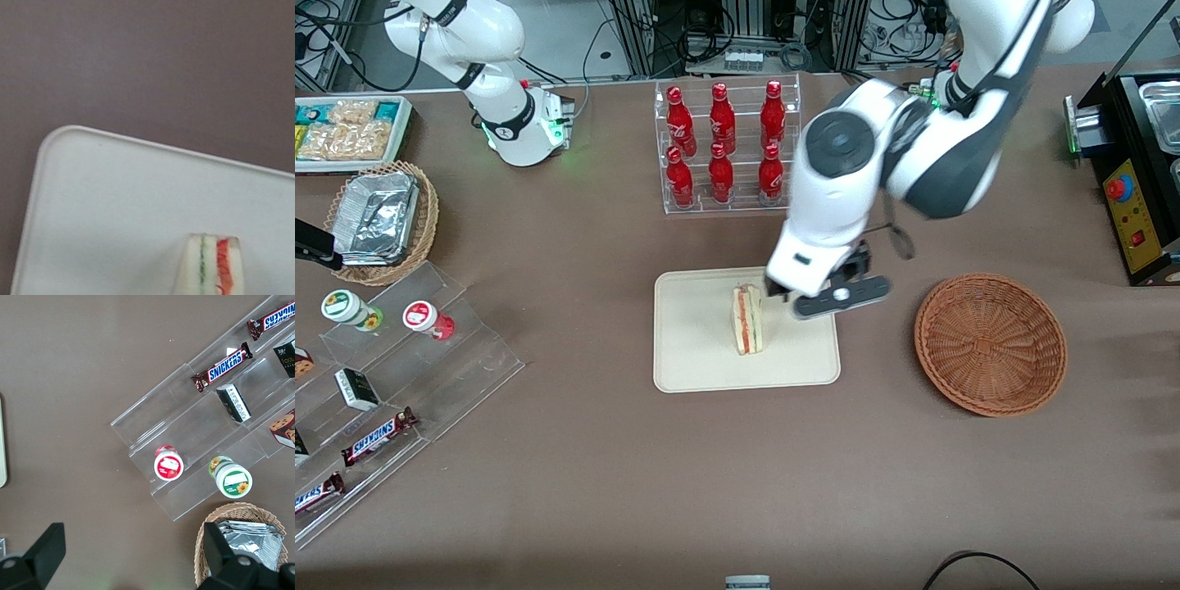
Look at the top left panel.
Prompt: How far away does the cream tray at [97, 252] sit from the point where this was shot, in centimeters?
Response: 45.5 cm.

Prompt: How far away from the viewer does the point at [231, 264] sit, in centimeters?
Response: 44.5 cm.

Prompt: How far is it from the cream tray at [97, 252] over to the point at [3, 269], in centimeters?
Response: Somewhere around 9.5 cm.

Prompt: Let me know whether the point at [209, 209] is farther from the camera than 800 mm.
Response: no

